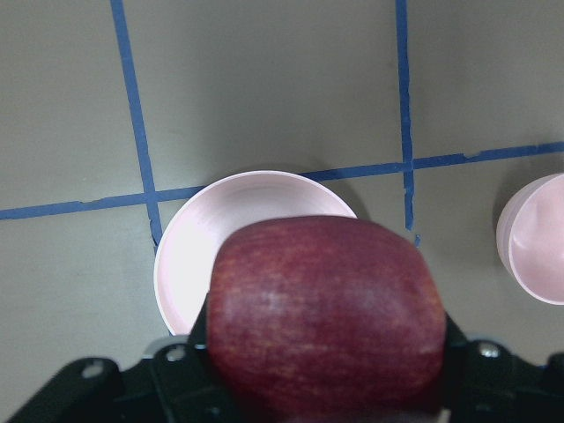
- the apple at column 323, row 325 → the plate at column 189, row 256 length: 292 millimeters
- dist the spot at column 498, row 287 to the spot at column 540, row 77: 208 millimeters
- more distant of the apple at column 323, row 325 / the spot at column 115, row 177: the spot at column 115, row 177
- the plate at column 189, row 256 camera distance: 380 millimeters
